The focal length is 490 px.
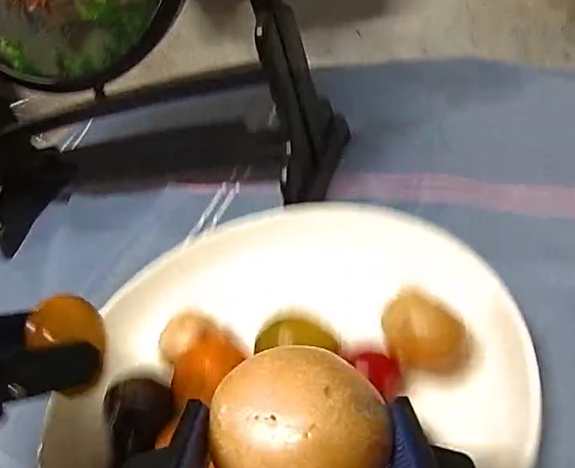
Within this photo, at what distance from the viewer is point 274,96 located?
0.33 m

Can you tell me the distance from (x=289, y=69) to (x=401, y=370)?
21.1cm

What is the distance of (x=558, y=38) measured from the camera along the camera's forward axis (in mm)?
776

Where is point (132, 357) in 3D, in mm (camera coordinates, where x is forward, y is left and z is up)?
(289, 97, -75)

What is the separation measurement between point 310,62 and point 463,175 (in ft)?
2.65

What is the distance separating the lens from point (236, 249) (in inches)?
12.47

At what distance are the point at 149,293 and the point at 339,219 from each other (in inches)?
5.10

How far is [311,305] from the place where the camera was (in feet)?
0.93

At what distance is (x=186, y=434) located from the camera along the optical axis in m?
0.10

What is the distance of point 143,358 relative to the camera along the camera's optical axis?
0.29m

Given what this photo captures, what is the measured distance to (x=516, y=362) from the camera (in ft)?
0.64

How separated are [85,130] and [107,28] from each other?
30.4cm

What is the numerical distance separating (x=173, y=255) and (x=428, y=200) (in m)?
0.17

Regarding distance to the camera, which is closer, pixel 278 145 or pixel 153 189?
pixel 278 145

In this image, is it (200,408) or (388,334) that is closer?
(200,408)

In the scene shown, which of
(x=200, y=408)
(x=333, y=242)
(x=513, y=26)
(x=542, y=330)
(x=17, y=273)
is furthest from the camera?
(x=513, y=26)

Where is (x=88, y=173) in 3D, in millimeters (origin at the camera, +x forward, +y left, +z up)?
(469, 201, 65)

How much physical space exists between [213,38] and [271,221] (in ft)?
2.99

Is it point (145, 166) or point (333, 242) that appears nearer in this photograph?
point (333, 242)

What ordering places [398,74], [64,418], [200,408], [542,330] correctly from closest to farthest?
[200,408] < [542,330] < [64,418] < [398,74]

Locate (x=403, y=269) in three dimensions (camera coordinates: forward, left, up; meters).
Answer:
(0.268, -0.064, -0.019)

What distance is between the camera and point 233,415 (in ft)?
0.34

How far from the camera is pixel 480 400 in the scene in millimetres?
201
